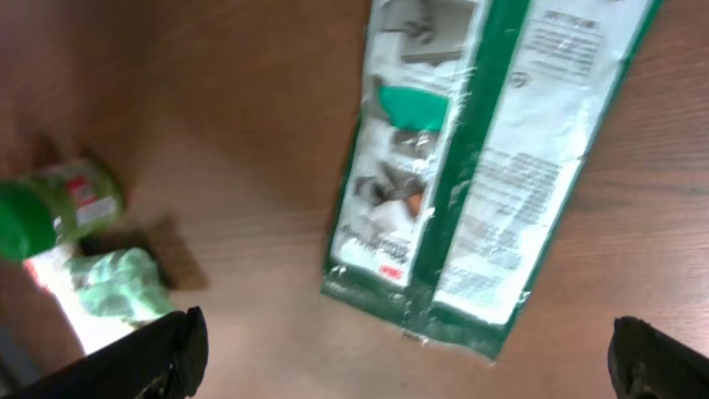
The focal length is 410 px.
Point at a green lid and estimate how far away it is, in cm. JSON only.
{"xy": [27, 234], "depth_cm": 31.6}
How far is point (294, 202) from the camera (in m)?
0.315
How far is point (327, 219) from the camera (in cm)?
30.8
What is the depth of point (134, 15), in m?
0.313
